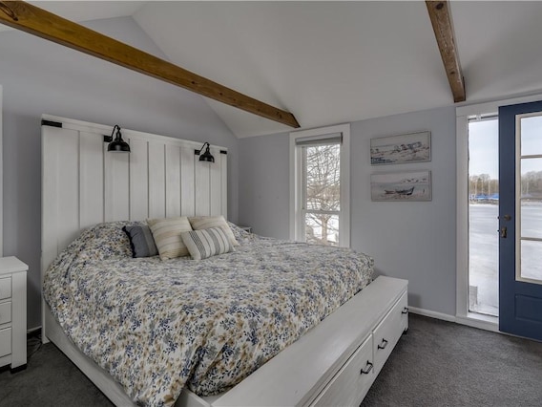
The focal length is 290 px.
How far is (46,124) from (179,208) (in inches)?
60.0

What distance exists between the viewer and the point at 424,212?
9.83 ft

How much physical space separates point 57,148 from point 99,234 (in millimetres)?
864

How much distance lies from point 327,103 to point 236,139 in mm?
1815

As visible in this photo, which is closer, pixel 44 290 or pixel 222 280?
pixel 222 280

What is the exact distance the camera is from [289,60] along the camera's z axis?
3066mm

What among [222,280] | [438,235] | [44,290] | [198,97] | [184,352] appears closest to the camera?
[184,352]

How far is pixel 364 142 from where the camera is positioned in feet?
11.1

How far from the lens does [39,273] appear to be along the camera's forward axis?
8.95 feet

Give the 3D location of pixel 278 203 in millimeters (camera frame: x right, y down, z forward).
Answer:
(110, -8, 4198)

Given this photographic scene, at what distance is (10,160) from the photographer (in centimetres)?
257

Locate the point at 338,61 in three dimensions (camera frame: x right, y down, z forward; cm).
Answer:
(68, -143, 286)

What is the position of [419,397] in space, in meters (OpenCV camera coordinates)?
(0.92, 1.20, 1.75)

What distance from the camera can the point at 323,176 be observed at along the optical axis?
3.88 meters

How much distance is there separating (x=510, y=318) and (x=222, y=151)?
12.2 feet

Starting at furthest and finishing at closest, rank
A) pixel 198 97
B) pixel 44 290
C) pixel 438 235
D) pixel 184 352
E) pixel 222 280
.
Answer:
pixel 198 97
pixel 438 235
pixel 44 290
pixel 222 280
pixel 184 352

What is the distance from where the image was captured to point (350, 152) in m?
3.50

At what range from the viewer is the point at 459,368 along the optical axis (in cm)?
204

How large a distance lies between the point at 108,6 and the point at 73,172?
5.59ft

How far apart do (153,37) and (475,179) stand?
438 centimetres

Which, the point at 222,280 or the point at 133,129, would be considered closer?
the point at 222,280

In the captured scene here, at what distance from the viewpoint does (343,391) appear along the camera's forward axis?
4.78ft

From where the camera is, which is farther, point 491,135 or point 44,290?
point 491,135
